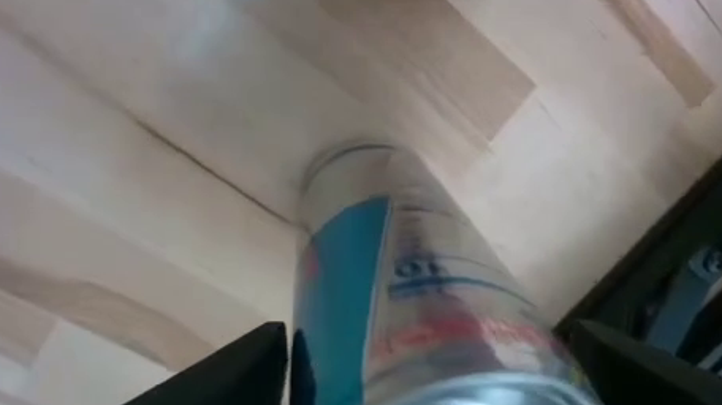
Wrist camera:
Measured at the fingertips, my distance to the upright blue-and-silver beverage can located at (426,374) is 4 centimetres.
